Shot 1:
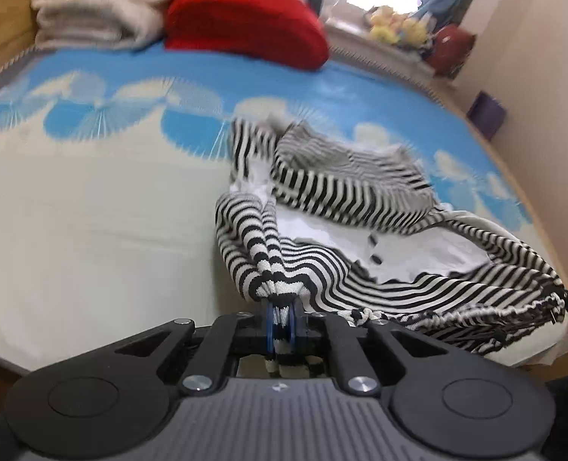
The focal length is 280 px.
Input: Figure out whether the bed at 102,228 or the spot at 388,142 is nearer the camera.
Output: the bed at 102,228
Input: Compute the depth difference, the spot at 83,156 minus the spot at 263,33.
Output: -34.4 centimeters
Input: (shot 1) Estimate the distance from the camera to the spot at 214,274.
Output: 34.1 centimeters
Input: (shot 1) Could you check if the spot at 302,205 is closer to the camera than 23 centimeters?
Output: nope
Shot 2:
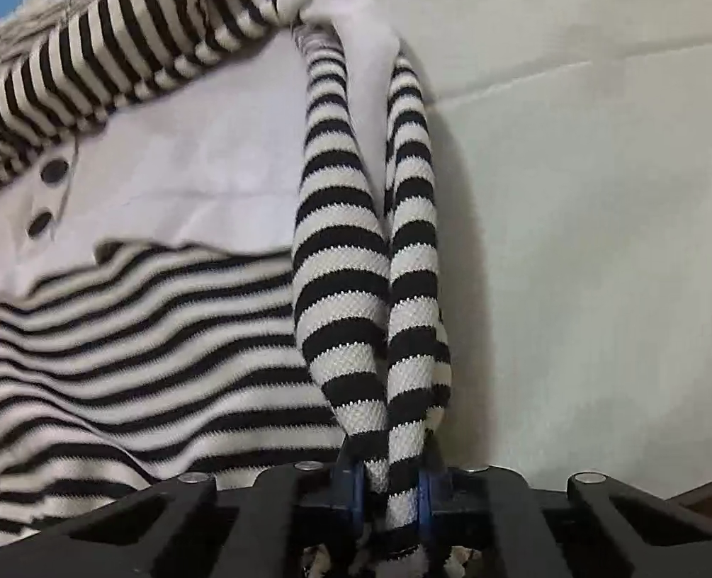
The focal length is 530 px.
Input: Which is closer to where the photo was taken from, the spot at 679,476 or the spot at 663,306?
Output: the spot at 679,476
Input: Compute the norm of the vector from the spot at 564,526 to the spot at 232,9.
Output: 33.2 centimeters
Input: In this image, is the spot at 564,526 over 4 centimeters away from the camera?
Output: yep
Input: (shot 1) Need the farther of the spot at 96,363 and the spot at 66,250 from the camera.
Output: the spot at 66,250
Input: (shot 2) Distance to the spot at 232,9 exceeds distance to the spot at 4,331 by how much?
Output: 5.9 centimeters
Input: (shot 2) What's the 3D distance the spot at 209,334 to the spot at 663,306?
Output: 18.1 centimeters
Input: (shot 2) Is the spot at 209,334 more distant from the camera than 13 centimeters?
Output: yep
